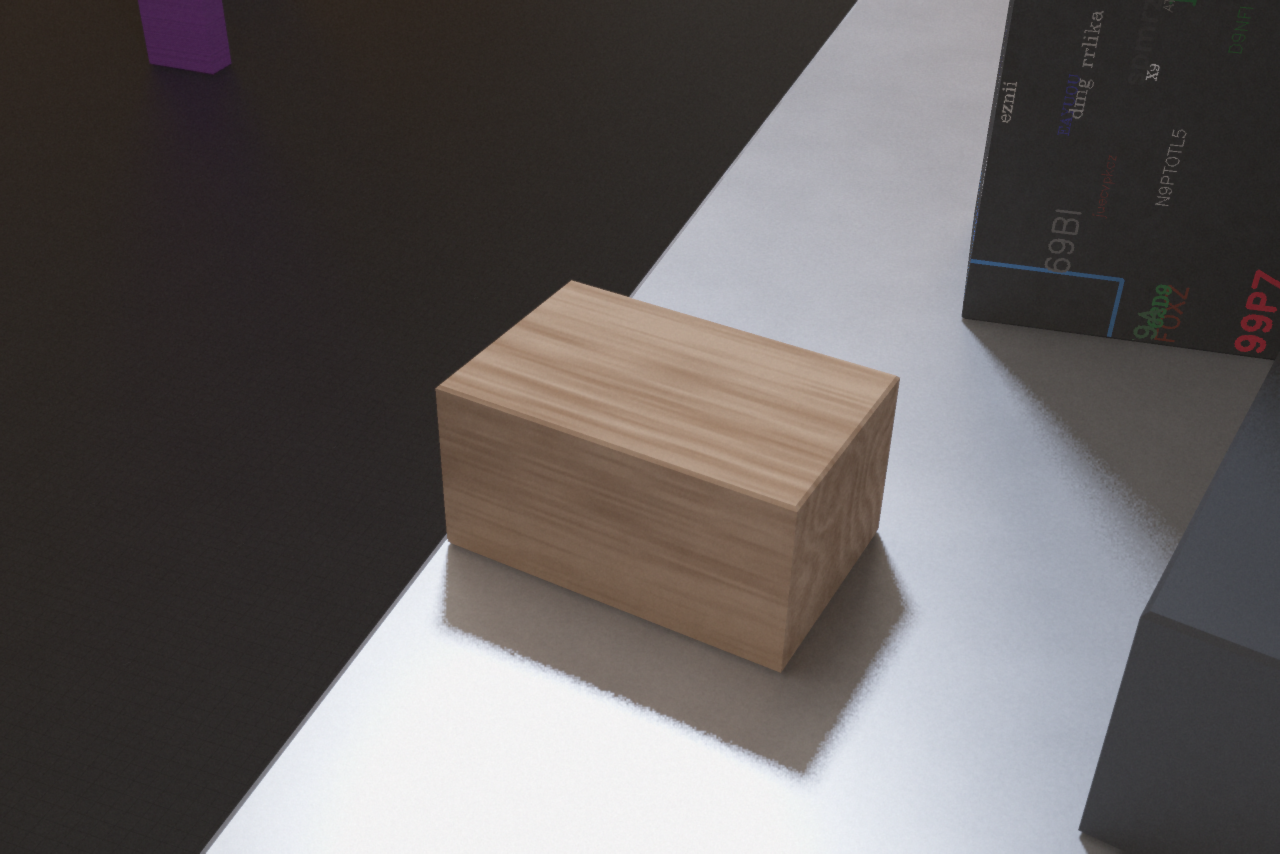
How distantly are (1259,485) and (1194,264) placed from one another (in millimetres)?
106

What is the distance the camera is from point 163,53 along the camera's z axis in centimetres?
249.6

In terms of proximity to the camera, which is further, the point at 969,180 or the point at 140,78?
the point at 140,78

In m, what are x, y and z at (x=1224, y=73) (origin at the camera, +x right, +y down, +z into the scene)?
(0.108, -0.065, 0.262)

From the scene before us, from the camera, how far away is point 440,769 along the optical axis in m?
0.20

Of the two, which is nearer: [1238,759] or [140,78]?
[1238,759]

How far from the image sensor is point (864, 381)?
22.3 centimetres

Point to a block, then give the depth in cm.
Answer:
(668, 466), 20.5 cm

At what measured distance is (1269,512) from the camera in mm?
184

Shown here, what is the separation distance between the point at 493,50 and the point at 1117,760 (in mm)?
2560

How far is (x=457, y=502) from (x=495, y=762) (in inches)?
1.91

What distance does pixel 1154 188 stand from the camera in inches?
10.89

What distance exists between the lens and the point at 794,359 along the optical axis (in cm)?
22.8

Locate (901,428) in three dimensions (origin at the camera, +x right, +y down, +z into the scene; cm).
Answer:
(4.9, 0.0, 26.9)

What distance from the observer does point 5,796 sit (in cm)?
116.8

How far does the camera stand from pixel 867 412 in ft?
0.71

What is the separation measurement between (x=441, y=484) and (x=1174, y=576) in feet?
4.53

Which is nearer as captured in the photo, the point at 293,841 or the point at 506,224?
the point at 293,841
